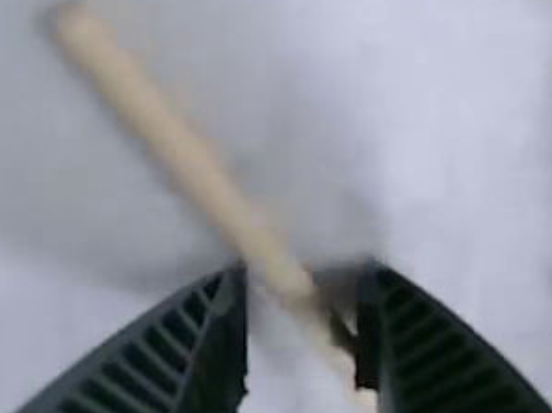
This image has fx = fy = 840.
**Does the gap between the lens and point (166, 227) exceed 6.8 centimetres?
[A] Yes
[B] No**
A

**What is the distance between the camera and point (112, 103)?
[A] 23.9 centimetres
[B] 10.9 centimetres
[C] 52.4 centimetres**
B

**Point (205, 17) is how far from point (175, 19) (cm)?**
0.4 centimetres.

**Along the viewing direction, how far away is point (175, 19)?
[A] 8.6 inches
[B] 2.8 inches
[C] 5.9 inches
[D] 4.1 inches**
D

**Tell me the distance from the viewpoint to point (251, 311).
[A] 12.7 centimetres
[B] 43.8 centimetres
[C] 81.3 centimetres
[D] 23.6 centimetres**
A

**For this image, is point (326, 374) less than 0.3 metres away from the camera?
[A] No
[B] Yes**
B

